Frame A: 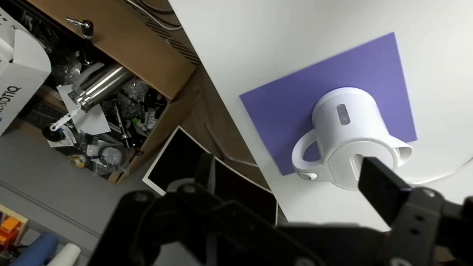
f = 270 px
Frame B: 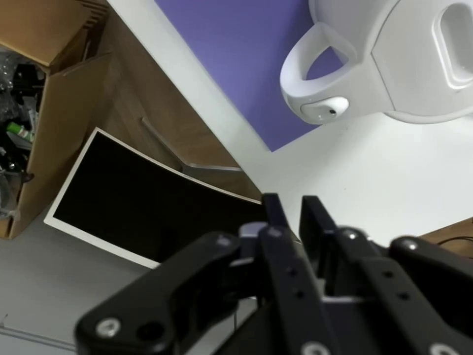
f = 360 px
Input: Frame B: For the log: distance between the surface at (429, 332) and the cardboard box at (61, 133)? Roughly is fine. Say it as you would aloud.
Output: Ninety-five centimetres
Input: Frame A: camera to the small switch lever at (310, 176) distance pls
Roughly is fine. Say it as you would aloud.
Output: Forty-nine centimetres
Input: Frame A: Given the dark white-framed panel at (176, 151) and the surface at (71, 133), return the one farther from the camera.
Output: The dark white-framed panel at (176, 151)
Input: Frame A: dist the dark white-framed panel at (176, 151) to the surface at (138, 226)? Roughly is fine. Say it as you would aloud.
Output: One hundred twenty-eight centimetres
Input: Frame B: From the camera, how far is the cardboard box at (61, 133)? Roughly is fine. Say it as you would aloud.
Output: Eighty-eight centimetres
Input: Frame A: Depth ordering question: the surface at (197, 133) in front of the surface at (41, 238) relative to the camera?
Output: Nope
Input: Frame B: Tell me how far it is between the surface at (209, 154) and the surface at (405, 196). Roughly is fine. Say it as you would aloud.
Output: Ninety centimetres
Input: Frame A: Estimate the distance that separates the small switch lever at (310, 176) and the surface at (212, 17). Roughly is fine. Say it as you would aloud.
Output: Thirty-six centimetres
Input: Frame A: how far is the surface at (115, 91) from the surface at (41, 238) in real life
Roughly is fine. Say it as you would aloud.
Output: Fifty-nine centimetres
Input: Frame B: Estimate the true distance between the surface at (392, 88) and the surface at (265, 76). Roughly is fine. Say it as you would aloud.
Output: Twenty-one centimetres
